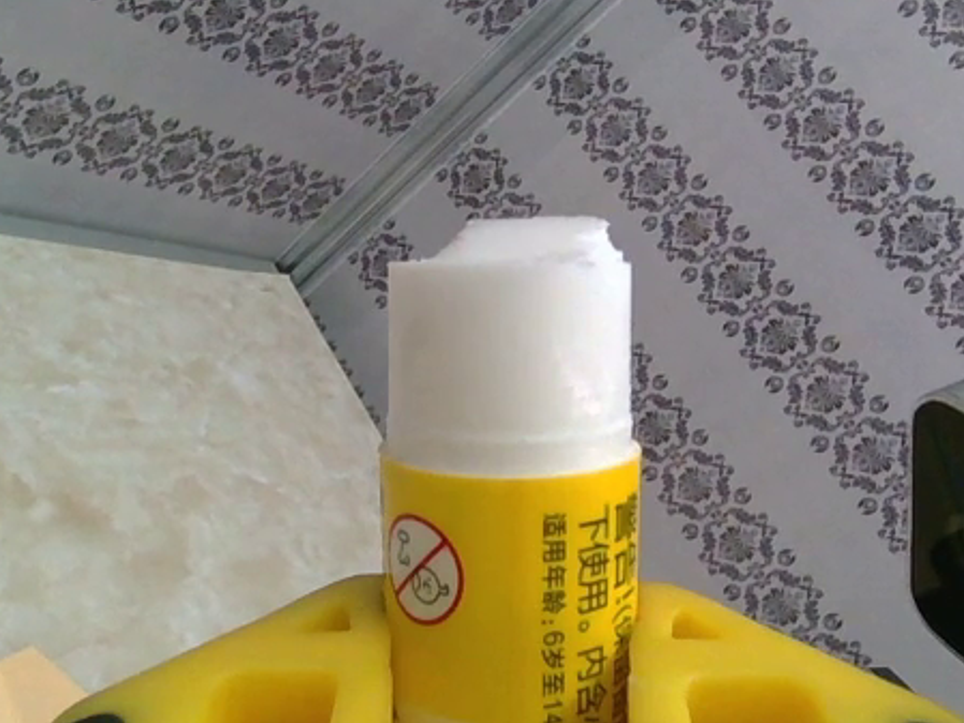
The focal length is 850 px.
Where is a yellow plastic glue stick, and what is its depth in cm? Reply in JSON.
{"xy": [509, 464], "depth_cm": 7.2}
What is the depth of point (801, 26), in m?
0.711
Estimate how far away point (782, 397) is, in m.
0.704
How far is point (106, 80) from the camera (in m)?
0.588
